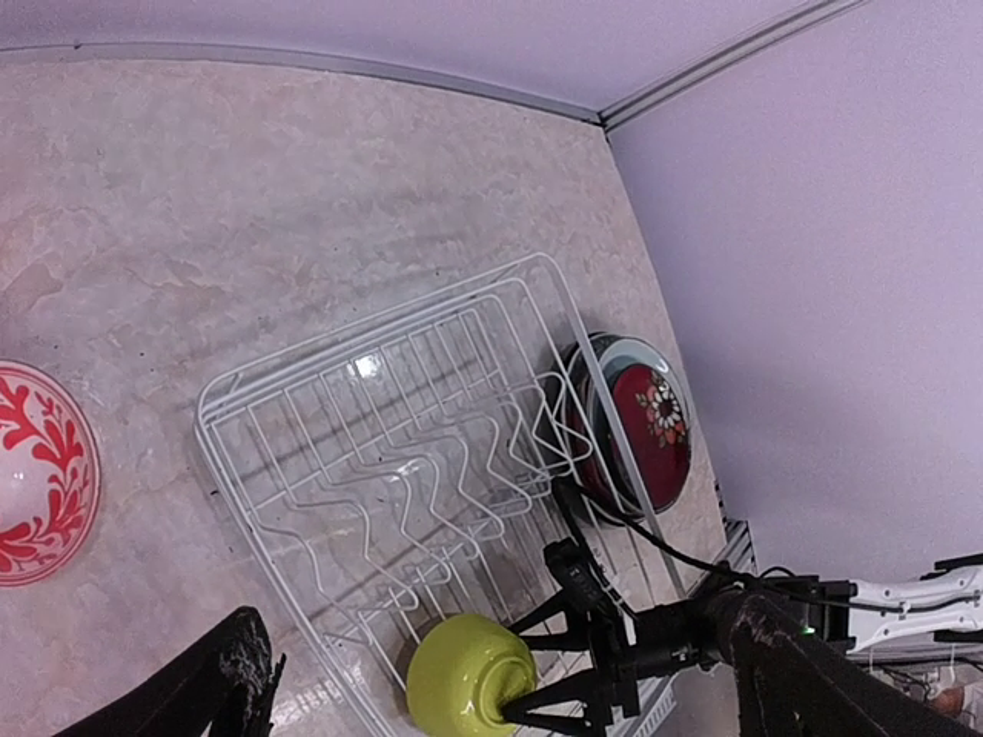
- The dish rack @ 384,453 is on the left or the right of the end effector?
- left
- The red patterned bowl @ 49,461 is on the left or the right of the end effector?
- left
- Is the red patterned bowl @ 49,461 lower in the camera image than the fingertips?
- no
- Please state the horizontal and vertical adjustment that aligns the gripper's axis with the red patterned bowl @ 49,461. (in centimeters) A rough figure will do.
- left: 25 cm, down: 6 cm
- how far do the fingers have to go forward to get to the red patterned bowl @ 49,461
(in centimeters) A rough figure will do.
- 13 cm
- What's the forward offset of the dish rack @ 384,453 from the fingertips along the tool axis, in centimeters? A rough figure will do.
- 29 cm
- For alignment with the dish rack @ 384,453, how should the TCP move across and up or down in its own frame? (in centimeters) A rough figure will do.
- left: 9 cm, down: 16 cm
